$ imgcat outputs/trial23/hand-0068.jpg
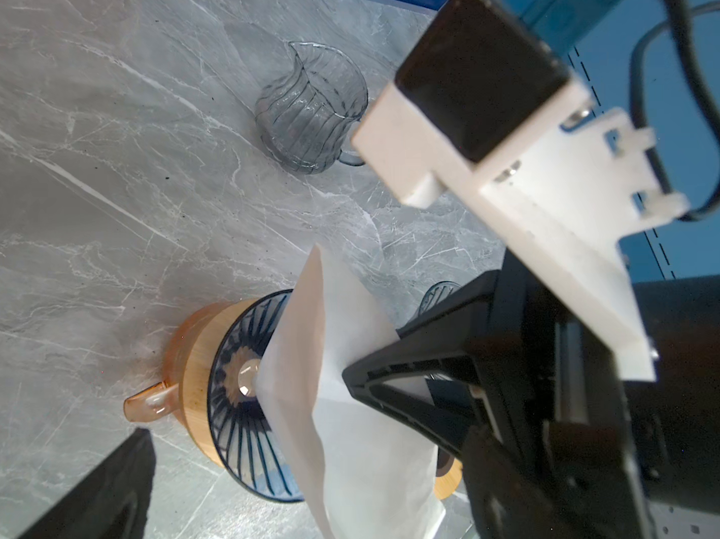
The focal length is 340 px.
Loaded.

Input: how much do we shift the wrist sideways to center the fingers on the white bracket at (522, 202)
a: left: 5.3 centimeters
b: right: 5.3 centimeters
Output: b
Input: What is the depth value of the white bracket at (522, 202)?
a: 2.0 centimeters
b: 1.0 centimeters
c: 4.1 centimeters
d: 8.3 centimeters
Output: d
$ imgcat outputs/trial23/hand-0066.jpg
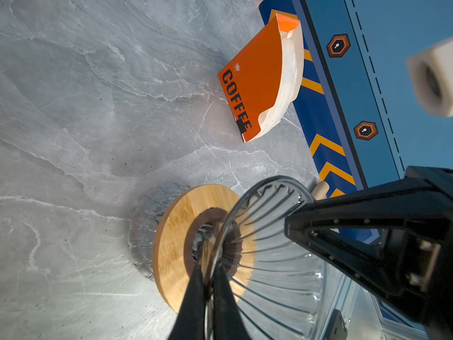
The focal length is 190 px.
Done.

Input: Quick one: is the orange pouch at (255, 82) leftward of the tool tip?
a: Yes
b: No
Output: b
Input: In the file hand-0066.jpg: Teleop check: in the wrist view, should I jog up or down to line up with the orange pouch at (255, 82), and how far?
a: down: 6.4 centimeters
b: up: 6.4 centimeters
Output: b
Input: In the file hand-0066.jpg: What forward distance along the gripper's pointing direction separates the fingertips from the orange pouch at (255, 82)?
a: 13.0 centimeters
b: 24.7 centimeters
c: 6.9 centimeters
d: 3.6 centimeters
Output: b
